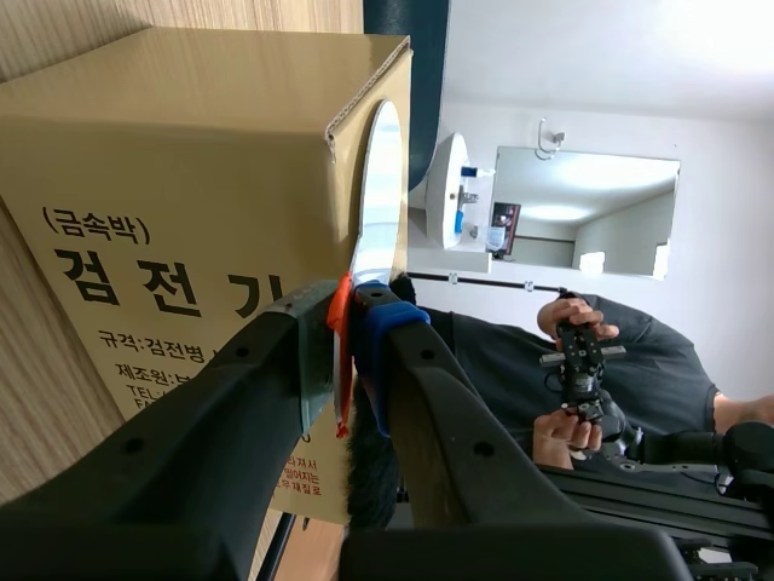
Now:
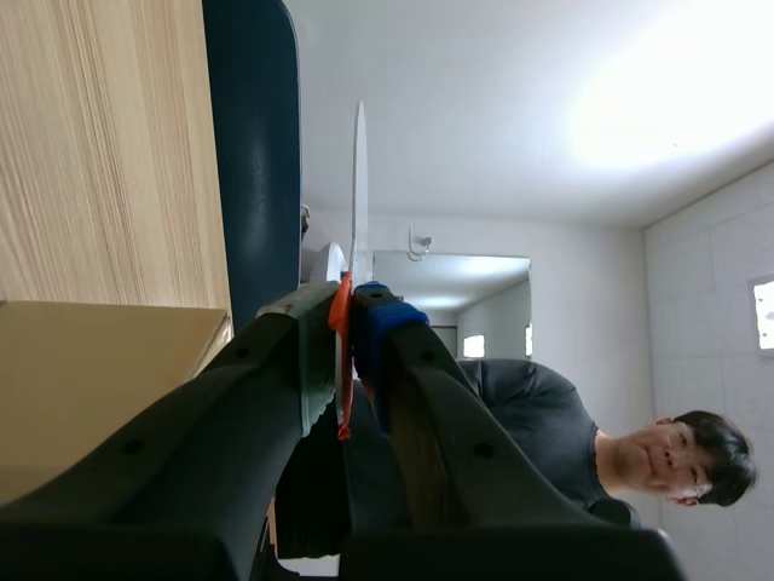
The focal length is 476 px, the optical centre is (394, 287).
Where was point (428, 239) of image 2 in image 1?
[561, 134]
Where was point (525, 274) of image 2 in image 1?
[671, 182]
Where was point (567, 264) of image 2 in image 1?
[725, 176]
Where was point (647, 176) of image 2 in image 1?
out of view
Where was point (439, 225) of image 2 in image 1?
[578, 118]
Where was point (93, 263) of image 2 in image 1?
[241, 23]
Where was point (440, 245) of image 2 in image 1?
[575, 141]
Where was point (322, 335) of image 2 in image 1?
on the gripper
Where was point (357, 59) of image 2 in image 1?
out of view
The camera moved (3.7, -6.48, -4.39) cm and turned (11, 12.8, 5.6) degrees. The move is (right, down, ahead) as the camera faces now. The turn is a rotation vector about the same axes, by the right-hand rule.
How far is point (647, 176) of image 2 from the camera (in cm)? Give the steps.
Same point in image 1: out of view, so can't triangulate
Depth ≈ 211.6 cm
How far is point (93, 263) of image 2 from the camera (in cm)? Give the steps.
Same point in image 1: (241, 23)
Lens distortion: small
With the camera's turn undone = (241, 23) rotated by (-11, -12.8, -5.6) degrees = (109, 133)
Parallax in y = 133 - 263 = -130 px
Pixels from centre = 133 - 287 = -154 px
Depth = (focal length × move down - pixels from centre × move ahead) / parallax = (476 × (-6.48) - (-154) × (-4.39)) / (-130) = (-3084.48 - 676.06) / (-130) = -3760.54 / (-130) = 28.9 cm
